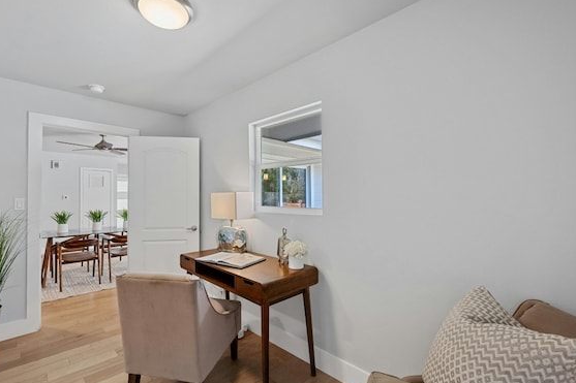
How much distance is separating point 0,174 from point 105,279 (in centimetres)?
226

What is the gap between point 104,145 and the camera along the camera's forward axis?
3824mm

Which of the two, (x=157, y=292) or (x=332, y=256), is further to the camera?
(x=332, y=256)

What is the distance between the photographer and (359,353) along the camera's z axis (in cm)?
180

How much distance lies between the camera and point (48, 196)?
17.2ft

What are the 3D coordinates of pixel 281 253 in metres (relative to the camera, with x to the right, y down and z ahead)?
(-0.05, 0.46, 2.05)

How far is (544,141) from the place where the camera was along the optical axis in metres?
1.24

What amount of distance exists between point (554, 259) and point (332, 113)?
1384 millimetres

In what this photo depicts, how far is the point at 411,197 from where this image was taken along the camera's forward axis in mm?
1614

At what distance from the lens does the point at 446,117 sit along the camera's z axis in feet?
4.92

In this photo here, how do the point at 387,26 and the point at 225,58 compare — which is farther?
the point at 225,58

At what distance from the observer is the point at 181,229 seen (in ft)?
10.2

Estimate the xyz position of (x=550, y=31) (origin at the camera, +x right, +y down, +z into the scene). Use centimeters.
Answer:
(109, -67, 124)

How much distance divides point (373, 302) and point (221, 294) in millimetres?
1724

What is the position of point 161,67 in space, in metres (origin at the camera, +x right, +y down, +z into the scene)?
(-1.04, -1.02, 2.24)

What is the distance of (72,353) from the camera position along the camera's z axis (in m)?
2.09

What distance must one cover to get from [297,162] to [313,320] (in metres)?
1.24

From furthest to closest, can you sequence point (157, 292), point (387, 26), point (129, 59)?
point (129, 59)
point (387, 26)
point (157, 292)

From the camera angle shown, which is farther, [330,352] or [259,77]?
[259,77]

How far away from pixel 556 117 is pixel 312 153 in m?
1.38

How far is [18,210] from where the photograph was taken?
2.39 metres

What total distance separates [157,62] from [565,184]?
2557 millimetres

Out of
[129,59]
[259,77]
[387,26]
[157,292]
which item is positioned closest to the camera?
[157,292]
